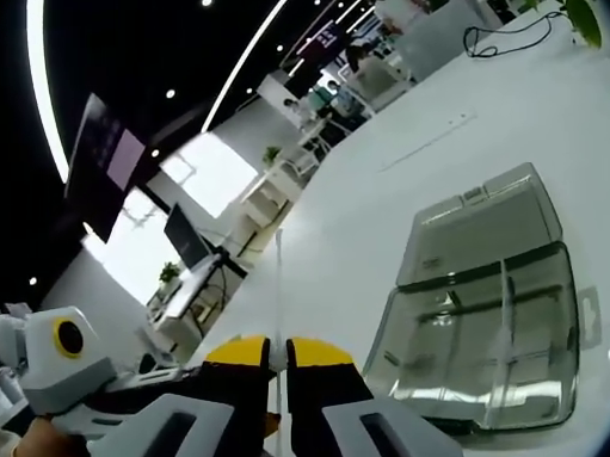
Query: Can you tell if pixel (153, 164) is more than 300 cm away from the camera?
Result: Yes
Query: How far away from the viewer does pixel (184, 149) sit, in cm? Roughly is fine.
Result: 495
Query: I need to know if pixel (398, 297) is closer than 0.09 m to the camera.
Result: No
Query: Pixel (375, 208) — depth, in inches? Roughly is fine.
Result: 18
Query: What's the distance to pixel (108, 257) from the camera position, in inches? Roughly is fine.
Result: 142
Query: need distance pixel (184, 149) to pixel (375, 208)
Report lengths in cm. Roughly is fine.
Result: 555
